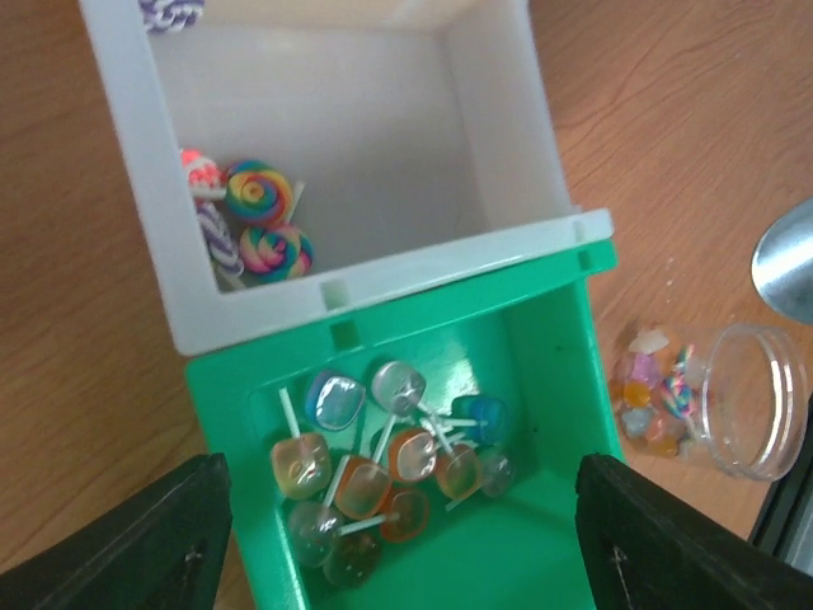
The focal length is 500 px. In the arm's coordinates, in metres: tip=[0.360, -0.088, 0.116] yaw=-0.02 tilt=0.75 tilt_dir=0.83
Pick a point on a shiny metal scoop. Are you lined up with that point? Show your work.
Shiny metal scoop: pixel (783, 254)
Spot straight below the gripper: (262, 427)
Error right in the picture: about 0.133 m
Error up in the picture: about 0.057 m
Picture right, in the arm's axes = (cos(yaw), sin(yaw)) = (cos(-0.02), sin(-0.02)) = (1.000, -0.020)
Picture up, in the arm's axes = (-sin(yaw), cos(yaw)) = (0.020, 1.000)
Move = error right * picture right + error up * picture up = 0.133 * (1.000, -0.020) + 0.057 * (0.020, 1.000) = (0.134, 0.054) m
New position = tip + move = (0.360, -0.088) + (0.134, 0.054) = (0.494, -0.034) m
Length of the move = sqrt(0.134^2 + 0.054^2) = 0.144 m
Lined up (within 0.02 m)? 0.144 >= 0.02, so no
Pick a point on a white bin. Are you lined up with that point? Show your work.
White bin: pixel (404, 107)
Spot straight below the gripper: (262, 427)
Error right in the picture: about 0.059 m
Error up in the picture: about 0.137 m
Picture right, in the arm's axes = (cos(yaw), sin(yaw)) = (cos(-0.02), sin(-0.02)) = (1.000, -0.020)
Picture up, in the arm's axes = (-sin(yaw), cos(yaw)) = (0.020, 1.000)
Move = error right * picture right + error up * picture up = 0.059 * (1.000, -0.020) + 0.137 * (0.020, 1.000) = (0.062, 0.136) m
New position = tip + move = (0.360, -0.088) + (0.062, 0.136) = (0.422, 0.048) m
Length of the move = sqrt(0.062^2 + 0.136^2) = 0.149 m
Lined up (within 0.02 m)? 0.149 >= 0.02, so no
